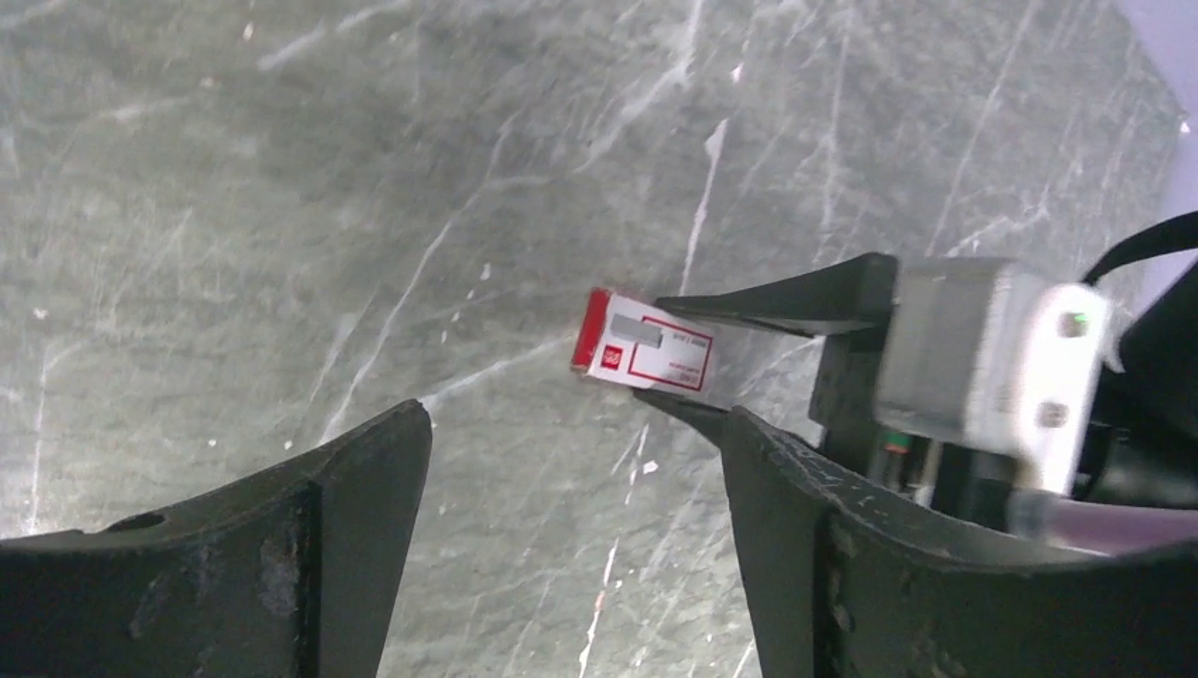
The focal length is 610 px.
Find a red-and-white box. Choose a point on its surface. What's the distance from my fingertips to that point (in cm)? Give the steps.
Where the fingertips would meet: pixel (572, 414), depth ≈ 14.9 cm
Red-and-white box: pixel (642, 349), depth ≈ 27.4 cm
Ahead = object depth - fingertip depth = 27.4 - 14.9 = 12.5 cm
Right of the fingertips ≈ 2.6 cm
Down from the fingertips ≈ -1.4 cm
Distance = sqrt(ahead^2 + right^2 + down^2) = sqrt(12.5^2 + 2.6^2 + (-1.4)^2) = 12.8 cm
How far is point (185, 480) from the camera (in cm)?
20.0
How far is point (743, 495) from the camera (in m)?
0.12
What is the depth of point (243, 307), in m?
0.20
